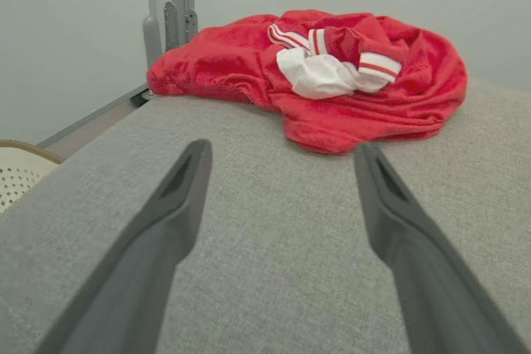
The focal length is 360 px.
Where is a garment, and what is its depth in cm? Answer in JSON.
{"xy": [422, 80], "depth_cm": 32.1}
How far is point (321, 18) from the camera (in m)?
0.394
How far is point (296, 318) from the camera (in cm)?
19.7
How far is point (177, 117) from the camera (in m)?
0.337
